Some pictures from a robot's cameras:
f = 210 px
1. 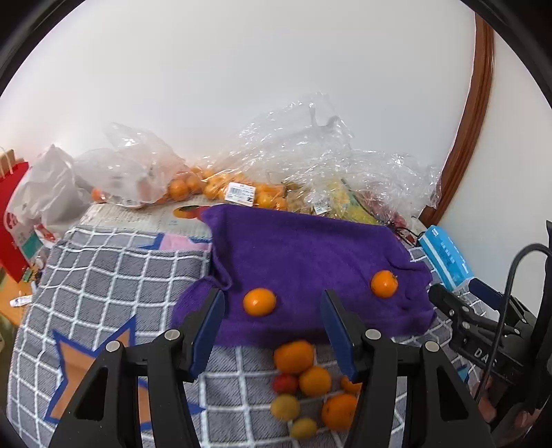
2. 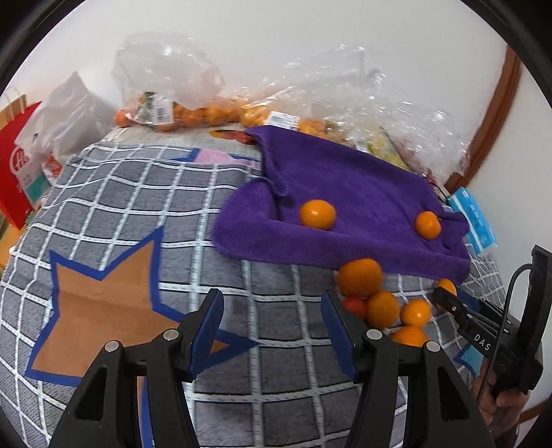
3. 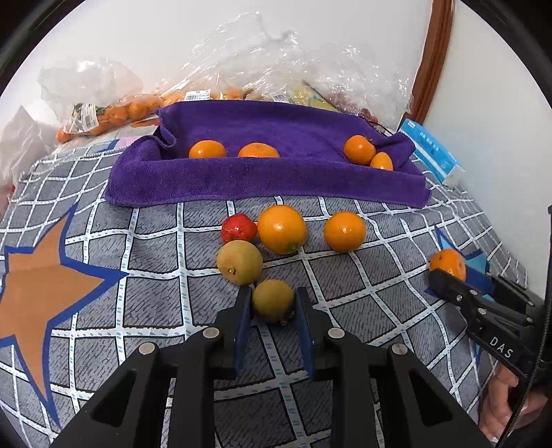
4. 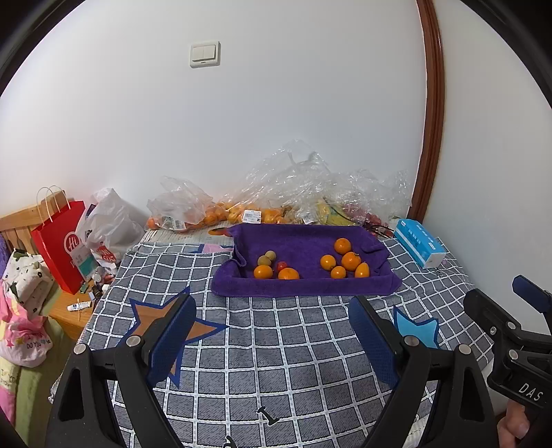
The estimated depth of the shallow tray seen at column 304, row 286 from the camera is 0.374 meters.
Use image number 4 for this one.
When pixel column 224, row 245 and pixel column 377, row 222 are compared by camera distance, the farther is pixel column 377, row 222.
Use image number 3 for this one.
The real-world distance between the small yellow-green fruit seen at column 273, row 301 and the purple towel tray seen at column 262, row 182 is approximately 0.105 meters.
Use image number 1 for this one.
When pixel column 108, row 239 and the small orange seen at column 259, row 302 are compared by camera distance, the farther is pixel column 108, row 239.
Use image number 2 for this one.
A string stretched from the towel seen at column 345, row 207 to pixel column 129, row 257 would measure 0.240 meters.
